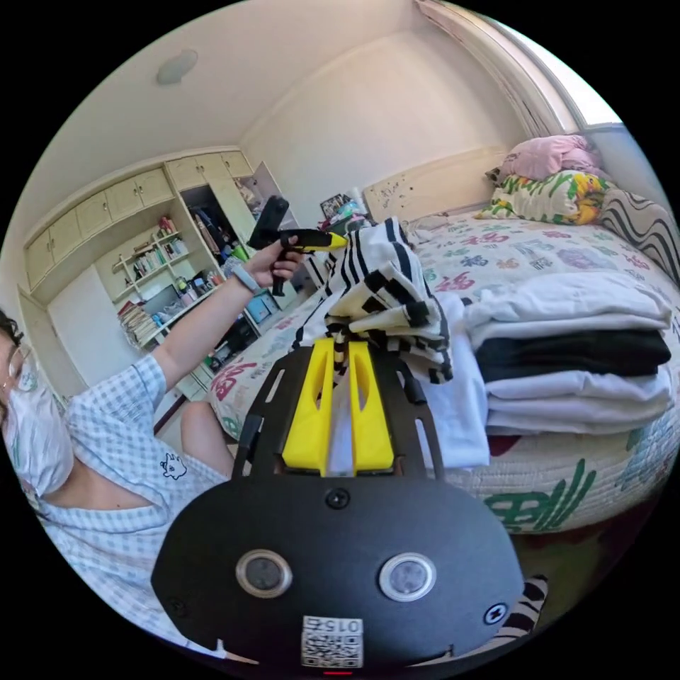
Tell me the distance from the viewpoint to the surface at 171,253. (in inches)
70.3 in, roughly.

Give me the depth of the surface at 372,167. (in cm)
The camera is 162.5 cm from the surface at 372,167.

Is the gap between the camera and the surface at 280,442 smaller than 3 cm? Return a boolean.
False

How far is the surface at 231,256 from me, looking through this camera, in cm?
Close to 212.7 cm.

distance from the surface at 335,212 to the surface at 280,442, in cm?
Roughly 264.4 cm.

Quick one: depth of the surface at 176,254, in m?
It's roughly 1.836 m from the lens.

